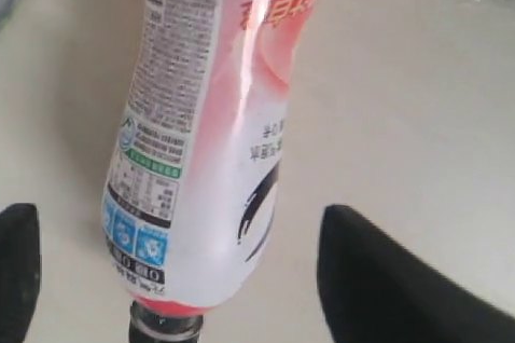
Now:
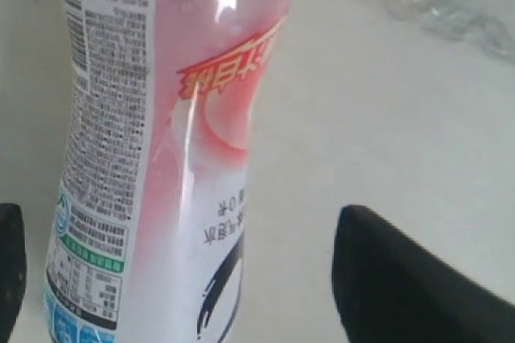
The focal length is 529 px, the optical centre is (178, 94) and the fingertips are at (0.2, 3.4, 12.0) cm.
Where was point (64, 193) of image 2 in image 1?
[130, 116]
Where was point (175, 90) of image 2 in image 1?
[237, 21]
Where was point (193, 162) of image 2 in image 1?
[246, 86]
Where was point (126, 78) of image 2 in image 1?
[197, 9]
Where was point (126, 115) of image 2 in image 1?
[194, 43]
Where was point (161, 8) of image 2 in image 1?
out of view
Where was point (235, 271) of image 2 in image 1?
[271, 192]
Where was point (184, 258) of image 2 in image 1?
[232, 170]
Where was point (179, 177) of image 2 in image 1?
[234, 99]
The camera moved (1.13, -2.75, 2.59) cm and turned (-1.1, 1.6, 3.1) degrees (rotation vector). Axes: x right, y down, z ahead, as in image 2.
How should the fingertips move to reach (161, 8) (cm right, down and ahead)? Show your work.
Same point in image 1: out of view, so can't triangulate
Depth by eye ≈ 12.6 cm
Right of the camera = (x − centre x) × depth ÷ focal length = (161 − 178) × 12.6 ÷ 529 = -0.4 cm
Down from the camera = (y − centre y) × depth ÷ focal length = (8 − 94) × 12.6 ÷ 529 = -2.0 cm
Offset = (right, down, depth) − fingertips = (-0.4, -2.0, 12.6) − (0.2, 3.4, 12.0) = (-0.6, -5.4, 0.6) cm
Between the fingers? no
